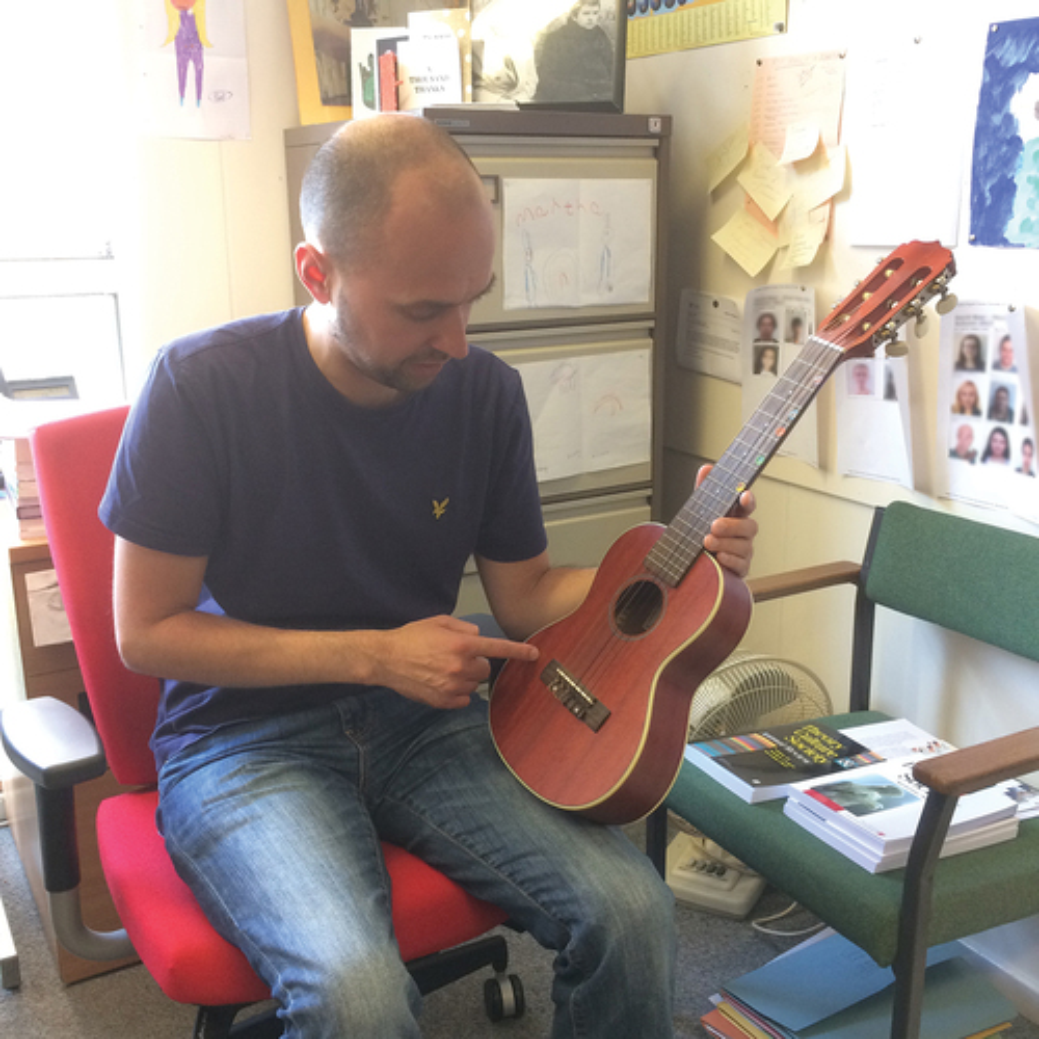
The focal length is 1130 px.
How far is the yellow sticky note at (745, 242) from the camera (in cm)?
209.6
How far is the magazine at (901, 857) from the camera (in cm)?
144.8
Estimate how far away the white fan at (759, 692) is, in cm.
189.5
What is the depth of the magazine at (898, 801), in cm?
148.7
